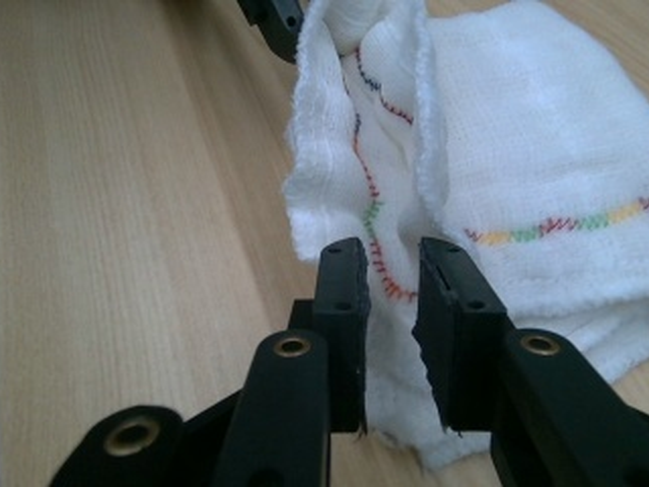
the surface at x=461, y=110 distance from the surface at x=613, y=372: 10 cm
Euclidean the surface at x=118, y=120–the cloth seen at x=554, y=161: 18 cm
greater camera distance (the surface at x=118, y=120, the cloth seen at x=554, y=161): the surface at x=118, y=120
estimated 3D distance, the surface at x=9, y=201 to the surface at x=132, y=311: 7 cm
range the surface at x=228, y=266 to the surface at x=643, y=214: 14 cm
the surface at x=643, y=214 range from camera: 13 cm
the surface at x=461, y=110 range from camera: 15 cm
